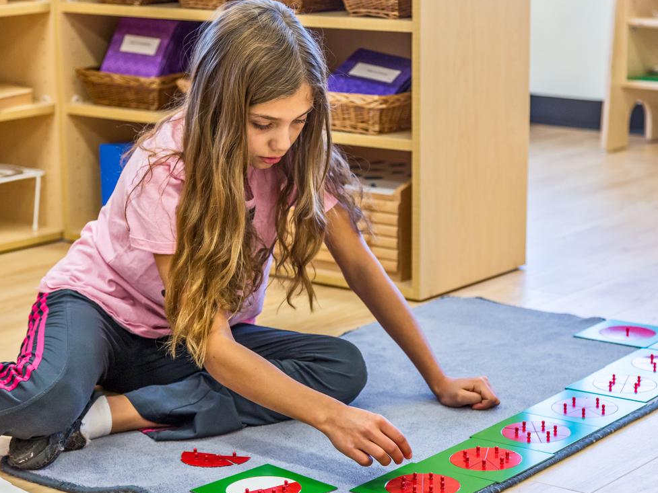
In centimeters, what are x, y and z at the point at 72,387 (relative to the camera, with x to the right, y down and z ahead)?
(-35, 19, 154)

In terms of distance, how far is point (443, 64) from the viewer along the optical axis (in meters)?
2.33

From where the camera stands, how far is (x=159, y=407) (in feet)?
5.45

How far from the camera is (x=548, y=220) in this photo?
120 inches

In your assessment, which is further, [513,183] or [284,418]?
[513,183]

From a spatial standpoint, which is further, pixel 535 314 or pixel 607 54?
pixel 607 54

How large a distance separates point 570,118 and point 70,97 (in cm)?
226

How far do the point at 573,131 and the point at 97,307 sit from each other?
119 inches

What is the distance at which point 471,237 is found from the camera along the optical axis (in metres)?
2.49

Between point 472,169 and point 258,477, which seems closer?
point 258,477

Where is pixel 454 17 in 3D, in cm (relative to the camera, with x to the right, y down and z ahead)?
(26, -47, 234)

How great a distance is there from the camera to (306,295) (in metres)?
2.47

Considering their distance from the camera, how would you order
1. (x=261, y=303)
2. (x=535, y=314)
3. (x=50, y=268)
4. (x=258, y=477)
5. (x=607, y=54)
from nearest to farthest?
(x=258, y=477) → (x=261, y=303) → (x=535, y=314) → (x=50, y=268) → (x=607, y=54)

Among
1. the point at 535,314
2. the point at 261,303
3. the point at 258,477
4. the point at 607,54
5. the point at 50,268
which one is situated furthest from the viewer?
the point at 607,54

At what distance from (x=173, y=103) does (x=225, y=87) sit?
1330mm

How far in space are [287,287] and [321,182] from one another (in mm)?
907

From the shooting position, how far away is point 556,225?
2996mm

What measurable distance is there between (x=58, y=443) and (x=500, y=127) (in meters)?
1.34

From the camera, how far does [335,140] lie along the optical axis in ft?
8.06

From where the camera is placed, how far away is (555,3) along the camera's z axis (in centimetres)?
442

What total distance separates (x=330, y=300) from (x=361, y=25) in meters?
0.58

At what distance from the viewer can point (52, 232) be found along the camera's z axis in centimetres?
290

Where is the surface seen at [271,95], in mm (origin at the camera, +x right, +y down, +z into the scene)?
(-73, -191, 1440)
